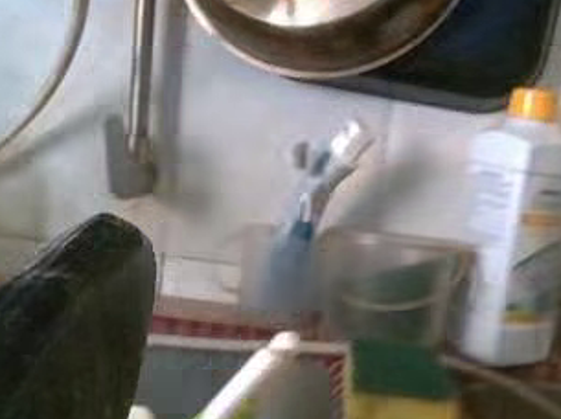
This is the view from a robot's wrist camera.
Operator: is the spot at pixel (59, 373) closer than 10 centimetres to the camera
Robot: Yes.
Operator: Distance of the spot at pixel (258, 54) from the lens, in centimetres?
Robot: ~63.7 centimetres.
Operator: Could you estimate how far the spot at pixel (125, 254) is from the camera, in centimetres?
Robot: ~9.2 centimetres.
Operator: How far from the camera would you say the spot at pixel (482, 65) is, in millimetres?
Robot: ~622 millimetres.
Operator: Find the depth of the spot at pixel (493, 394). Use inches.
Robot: ~23.4 inches.
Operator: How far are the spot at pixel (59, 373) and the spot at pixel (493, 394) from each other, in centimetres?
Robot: ~57.4 centimetres.
